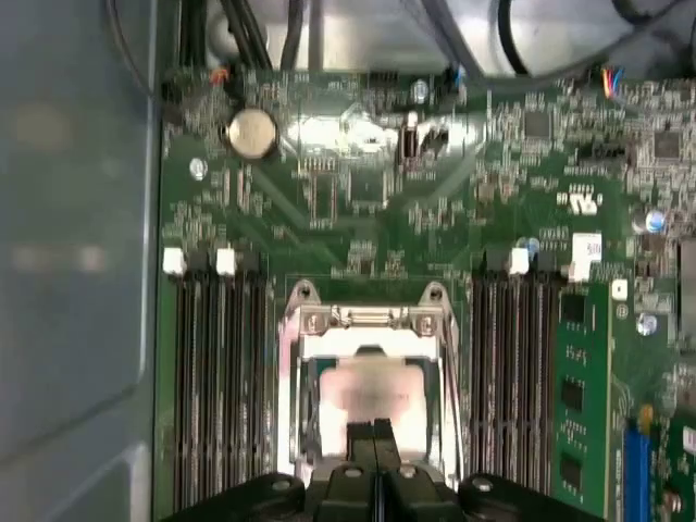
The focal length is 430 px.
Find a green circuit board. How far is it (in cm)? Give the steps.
Pixel: (395, 184)
Edges: (159, 293), (677, 301)
Size in pixels = sqrt((677 - 159)^2 + (301 - 293)^2) = 518 px
Real size ≈ 22.3 cm
Distance = focal length * real size / size in pixels = 430 * 22.3 / 518 = 18.5 cm
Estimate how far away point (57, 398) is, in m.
0.122
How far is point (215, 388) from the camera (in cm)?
18.0
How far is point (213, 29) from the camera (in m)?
0.202
